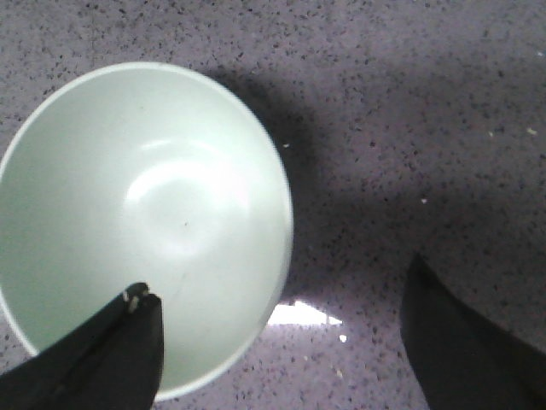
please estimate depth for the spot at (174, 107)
0.197 m
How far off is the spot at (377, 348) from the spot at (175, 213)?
0.123 m
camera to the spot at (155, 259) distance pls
0.226 m
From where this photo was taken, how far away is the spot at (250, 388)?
0.214 m
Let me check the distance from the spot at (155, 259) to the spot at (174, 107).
0.083 m
